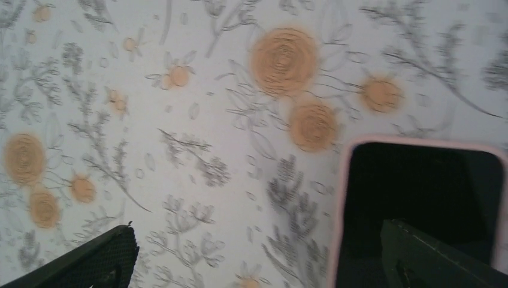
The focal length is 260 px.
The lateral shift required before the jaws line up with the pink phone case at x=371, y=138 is 5.9 cm right.
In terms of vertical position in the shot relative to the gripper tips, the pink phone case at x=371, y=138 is further up.
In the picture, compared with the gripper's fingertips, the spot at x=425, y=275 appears lower.
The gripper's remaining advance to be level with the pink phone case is 5.7 cm.
